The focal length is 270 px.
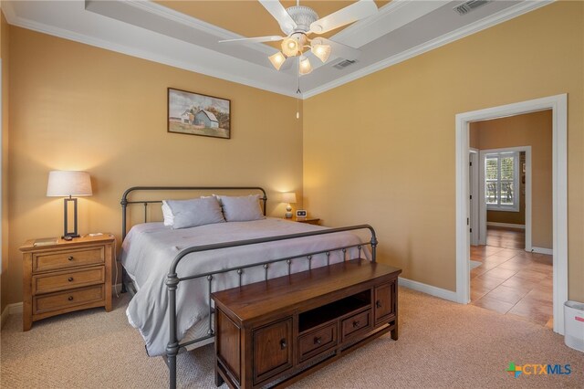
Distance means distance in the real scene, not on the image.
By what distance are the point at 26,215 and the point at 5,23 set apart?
2018 millimetres

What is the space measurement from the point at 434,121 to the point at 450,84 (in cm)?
46

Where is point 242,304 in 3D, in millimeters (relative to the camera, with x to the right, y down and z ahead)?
(-313, 691, 1724)

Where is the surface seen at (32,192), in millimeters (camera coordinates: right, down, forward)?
(-2917, -26, 3082)

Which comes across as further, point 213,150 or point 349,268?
point 213,150

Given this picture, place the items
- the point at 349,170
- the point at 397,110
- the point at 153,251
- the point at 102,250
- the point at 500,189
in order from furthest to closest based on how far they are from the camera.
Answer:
1. the point at 500,189
2. the point at 349,170
3. the point at 397,110
4. the point at 102,250
5. the point at 153,251

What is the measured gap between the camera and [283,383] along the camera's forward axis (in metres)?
1.74

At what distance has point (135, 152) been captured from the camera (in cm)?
374

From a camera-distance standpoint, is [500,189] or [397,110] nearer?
[397,110]

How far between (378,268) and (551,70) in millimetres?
2536

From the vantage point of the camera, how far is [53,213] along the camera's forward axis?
10.5 ft

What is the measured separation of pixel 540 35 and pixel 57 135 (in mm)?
5283

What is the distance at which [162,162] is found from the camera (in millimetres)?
3961

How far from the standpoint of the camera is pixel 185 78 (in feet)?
13.5

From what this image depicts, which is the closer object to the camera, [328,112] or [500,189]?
[328,112]

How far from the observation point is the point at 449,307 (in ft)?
10.4

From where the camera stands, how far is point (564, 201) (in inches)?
101

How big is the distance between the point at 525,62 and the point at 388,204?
7.10 feet

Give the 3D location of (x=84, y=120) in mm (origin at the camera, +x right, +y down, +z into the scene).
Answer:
(-2555, -915, 3375)

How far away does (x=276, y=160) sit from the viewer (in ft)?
17.1

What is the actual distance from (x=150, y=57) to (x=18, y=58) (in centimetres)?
136

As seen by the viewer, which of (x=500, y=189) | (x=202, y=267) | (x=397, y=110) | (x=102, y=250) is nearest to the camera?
(x=202, y=267)

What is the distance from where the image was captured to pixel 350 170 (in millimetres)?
4617
